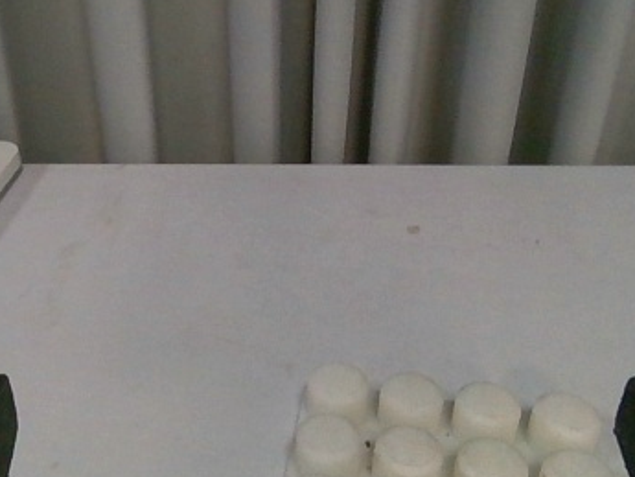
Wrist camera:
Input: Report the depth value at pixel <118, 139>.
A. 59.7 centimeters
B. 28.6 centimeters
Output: A.
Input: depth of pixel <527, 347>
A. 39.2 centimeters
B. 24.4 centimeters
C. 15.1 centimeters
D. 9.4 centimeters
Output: A.
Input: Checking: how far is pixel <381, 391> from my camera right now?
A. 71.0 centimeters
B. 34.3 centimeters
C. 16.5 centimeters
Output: B.
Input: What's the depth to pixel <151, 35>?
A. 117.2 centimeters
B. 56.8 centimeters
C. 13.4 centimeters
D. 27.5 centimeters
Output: B.
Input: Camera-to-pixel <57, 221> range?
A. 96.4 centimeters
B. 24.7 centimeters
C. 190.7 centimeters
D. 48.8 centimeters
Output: D.
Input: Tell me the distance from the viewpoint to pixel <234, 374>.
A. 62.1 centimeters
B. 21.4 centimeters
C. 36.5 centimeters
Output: C.
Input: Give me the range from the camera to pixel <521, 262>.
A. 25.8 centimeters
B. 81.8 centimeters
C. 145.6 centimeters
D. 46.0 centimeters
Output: D.
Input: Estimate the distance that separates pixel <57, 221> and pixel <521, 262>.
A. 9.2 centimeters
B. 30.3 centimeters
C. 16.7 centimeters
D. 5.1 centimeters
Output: B.
